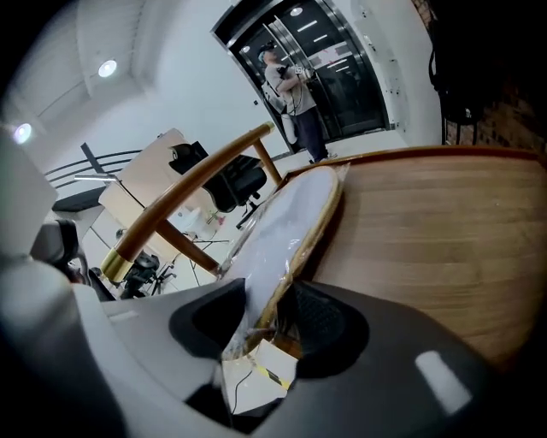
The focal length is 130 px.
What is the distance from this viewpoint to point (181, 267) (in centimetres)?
192.0

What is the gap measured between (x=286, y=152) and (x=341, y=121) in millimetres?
1311

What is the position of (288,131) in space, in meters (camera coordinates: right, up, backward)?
(0.234, 1.130, -1.510)

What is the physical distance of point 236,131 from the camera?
9.062ft

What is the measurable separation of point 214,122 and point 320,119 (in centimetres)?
255.5

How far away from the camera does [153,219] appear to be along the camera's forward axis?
12.5 cm

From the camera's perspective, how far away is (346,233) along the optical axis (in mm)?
142

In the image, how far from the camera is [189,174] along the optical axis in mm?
160

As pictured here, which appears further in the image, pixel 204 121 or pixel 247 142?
pixel 204 121

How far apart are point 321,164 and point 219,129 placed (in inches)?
145.95

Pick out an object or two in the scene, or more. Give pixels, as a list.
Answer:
- slipper (286,214)

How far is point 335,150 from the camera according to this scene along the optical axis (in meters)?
1.84

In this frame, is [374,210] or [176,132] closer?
[374,210]

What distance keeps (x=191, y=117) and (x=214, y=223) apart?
3249mm

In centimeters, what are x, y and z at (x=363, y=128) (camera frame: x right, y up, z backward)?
(162.5, 154.7, -170.7)

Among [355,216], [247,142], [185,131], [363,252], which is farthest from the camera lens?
[185,131]

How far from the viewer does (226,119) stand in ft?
8.44

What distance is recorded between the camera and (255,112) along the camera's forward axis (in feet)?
7.38
